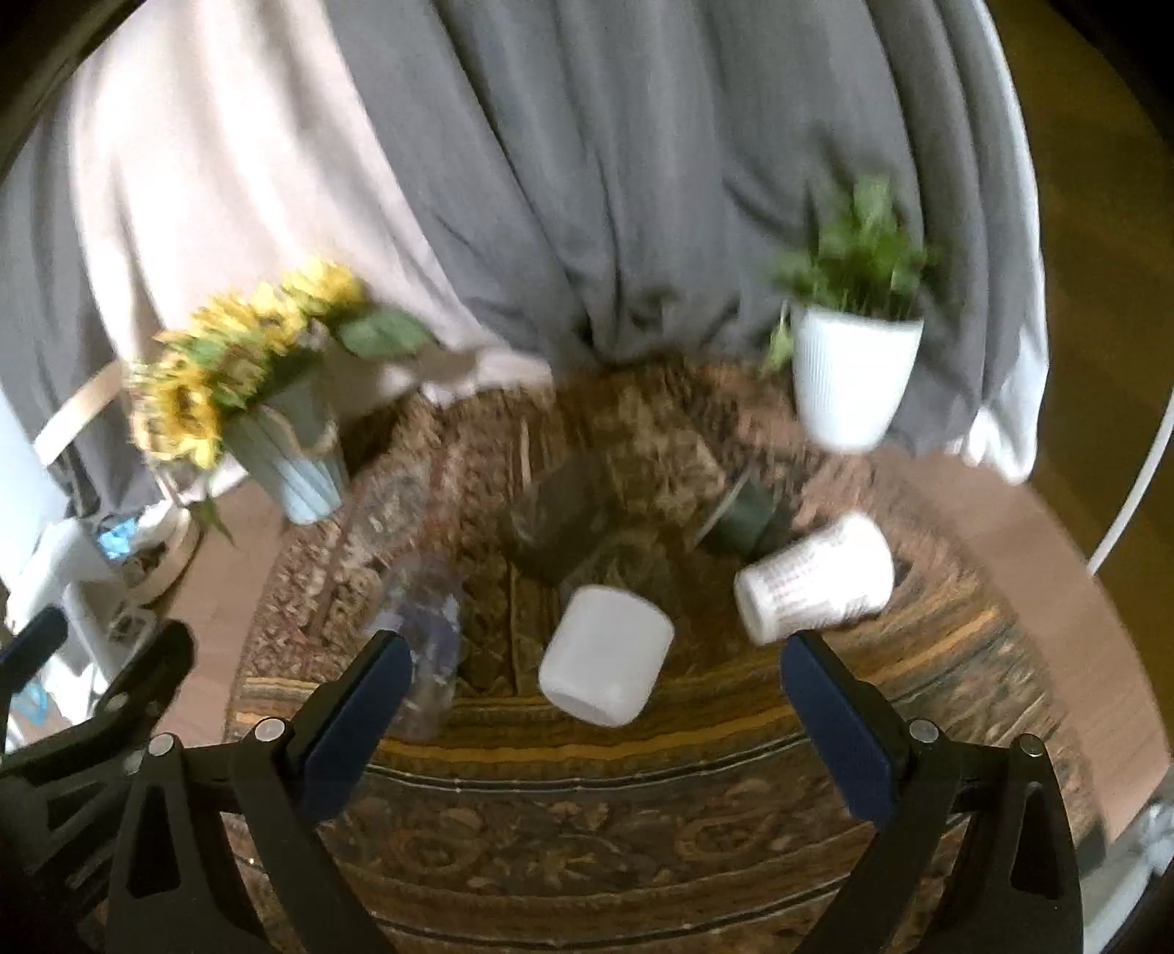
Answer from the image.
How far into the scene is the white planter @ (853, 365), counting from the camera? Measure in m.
approx. 0.352 metres
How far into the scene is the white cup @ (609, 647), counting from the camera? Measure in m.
approx. 0.242 metres
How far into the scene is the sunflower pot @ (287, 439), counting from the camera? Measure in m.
approx. 0.382 metres
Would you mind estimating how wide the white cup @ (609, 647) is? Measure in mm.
approx. 65 millimetres
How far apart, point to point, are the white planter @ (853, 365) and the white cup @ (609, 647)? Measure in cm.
approx. 32.9 centimetres
